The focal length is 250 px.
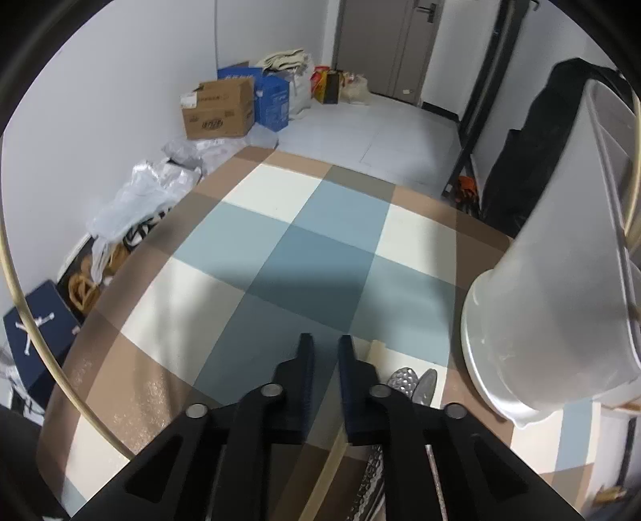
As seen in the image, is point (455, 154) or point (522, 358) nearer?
point (522, 358)

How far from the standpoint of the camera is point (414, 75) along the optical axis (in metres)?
1.517

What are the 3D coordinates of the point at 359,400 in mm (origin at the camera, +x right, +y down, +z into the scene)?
(11, 42, 77)

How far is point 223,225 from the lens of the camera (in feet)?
0.544

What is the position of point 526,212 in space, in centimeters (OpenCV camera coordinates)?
(32.2, -10.6, 29.2)

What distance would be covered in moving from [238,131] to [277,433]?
997mm

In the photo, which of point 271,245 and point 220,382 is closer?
point 220,382

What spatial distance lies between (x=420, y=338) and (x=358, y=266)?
0.060 meters

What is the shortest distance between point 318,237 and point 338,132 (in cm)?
124.6

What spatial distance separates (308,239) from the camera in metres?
0.168

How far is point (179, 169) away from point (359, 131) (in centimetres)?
94.7

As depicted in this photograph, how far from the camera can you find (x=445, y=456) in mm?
52

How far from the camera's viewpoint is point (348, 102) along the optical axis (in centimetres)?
147.8

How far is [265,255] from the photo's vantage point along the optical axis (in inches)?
6.15

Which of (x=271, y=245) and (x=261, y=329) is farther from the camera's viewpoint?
(x=271, y=245)

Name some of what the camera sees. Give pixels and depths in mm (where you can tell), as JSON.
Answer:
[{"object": "holder", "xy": [561, 280]}, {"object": "pale wooden stick", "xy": [327, 472], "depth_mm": 91}, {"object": "checked cloth", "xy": [308, 249], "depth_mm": 163}]

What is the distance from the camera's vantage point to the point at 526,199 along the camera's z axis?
11.31 inches

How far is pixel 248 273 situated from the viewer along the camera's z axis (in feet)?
0.482
